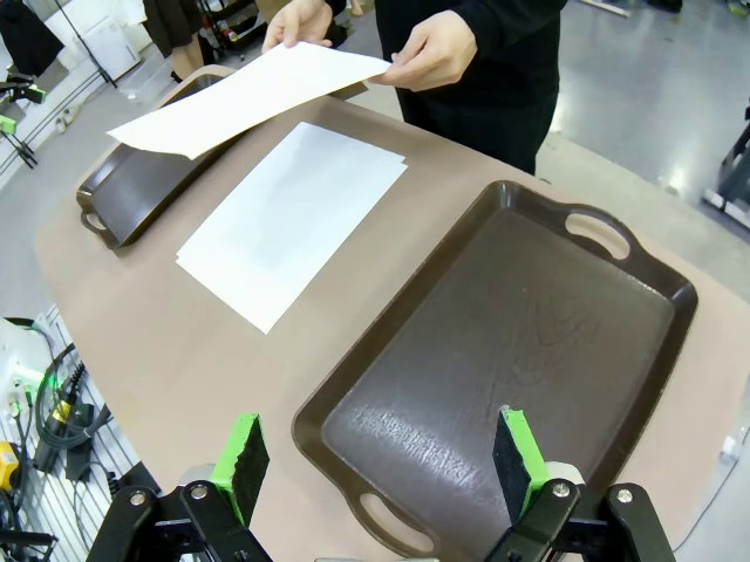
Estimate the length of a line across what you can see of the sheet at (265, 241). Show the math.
Actual span ~ 31.3 cm
Edges: (219, 297), (352, 139)
Span in pixels = sqrt((352 - 219)**2 + (297 - 139)**2) = 207 px
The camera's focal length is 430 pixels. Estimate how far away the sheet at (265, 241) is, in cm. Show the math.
Distance = focal length * actual span / span in pixels = 430 * 31.3 / 207 = 65.0 cm
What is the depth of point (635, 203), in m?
1.380
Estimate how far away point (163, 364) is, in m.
0.572
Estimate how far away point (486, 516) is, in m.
0.343
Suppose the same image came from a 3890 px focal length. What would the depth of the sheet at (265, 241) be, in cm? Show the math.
Distance = focal length * actual span / span in pixels = 3890 * 31.3 / 207 = 588.2 cm
